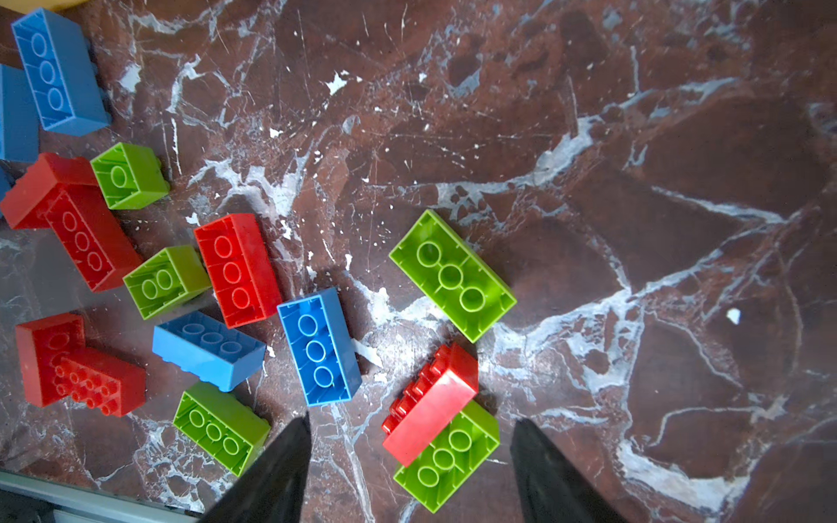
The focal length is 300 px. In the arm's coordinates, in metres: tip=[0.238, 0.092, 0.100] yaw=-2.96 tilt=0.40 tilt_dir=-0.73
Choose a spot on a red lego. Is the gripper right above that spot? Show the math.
Red lego: pixel (434, 398)
Going straight down, the gripper lands at: (442, 326)
Error right in the image ≈ 0.000 m
Error up in the image ≈ -0.027 m
Image right, in the arm's axes = (cos(yaw), sin(yaw)) = (cos(-2.96), sin(-2.96)) = (-0.984, -0.181)
Image up, in the arm's axes = (-sin(yaw), cos(yaw)) = (0.181, -0.984)
Move = error right * image right + error up * image up = 0.000 * (-0.984, -0.181) + (-0.027) * (0.181, -0.984) = (-0.005, 0.027) m
Target = tip + move = (0.238, 0.092) + (-0.005, 0.027) = (0.233, 0.119) m
Distance to move = sqrt((-0.005)^2 + 0.027^2) = 0.027 m
Lined up (within 0.02 m)? 0.027 >= 0.02, so no
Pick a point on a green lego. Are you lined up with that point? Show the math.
Green lego: pixel (431, 255)
Going straight down, the gripper lands at: (442, 326)
Error right in the image ≈ -0.004 m
Error up in the image ≈ 0.043 m
Image right, in the arm's axes = (cos(yaw), sin(yaw)) = (cos(-2.96), sin(-2.96)) = (-0.984, -0.181)
Image up, in the arm's axes = (-sin(yaw), cos(yaw)) = (0.181, -0.984)
Move = error right * image right + error up * image up = -0.004 * (-0.984, -0.181) + 0.043 * (0.181, -0.984) = (0.012, -0.042) m
Target = tip + move = (0.238, 0.092) + (0.012, -0.042) = (0.250, 0.050) m
Distance to move = sqrt(0.012^2 + (-0.042)^2) = 0.044 m
Lined up (within 0.02 m)? 0.044 >= 0.02, so no
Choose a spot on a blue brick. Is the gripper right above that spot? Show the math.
Blue brick: pixel (312, 318)
Going straight down, the gripper lands at: (442, 326)
Error right in the image ≈ -0.081 m
Error up in the image ≈ 0.003 m
Image right, in the arm's axes = (cos(yaw), sin(yaw)) = (cos(-2.96), sin(-2.96)) = (-0.984, -0.181)
Image up, in the arm's axes = (-sin(yaw), cos(yaw)) = (0.181, -0.984)
Move = error right * image right + error up * image up = -0.081 * (-0.984, -0.181) + 0.003 * (0.181, -0.984) = (0.080, 0.012) m
Target = tip + move = (0.238, 0.092) + (0.080, 0.012) = (0.318, 0.104) m
Distance to move = sqrt(0.080^2 + 0.012^2) = 0.081 m
Lined up (within 0.02 m)? 0.081 >= 0.02, so no
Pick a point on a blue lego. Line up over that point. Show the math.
Blue lego: pixel (71, 73)
Going straight down, the gripper lands at: (442, 326)
Error right in the image ≈ -0.245 m
Error up in the image ≈ 0.152 m
Image right, in the arm's axes = (cos(yaw), sin(yaw)) = (cos(-2.96), sin(-2.96)) = (-0.984, -0.181)
Image up, in the arm's axes = (-sin(yaw), cos(yaw)) = (0.181, -0.984)
Move = error right * image right + error up * image up = -0.245 * (-0.984, -0.181) + 0.152 * (0.181, -0.984) = (0.269, -0.105) m
Target = tip + move = (0.238, 0.092) + (0.269, -0.105) = (0.507, -0.013) m
Distance to move = sqrt(0.269^2 + (-0.105)^2) = 0.289 m
Lined up to begin with (within 0.02 m)? 0.289 >= 0.02, so no
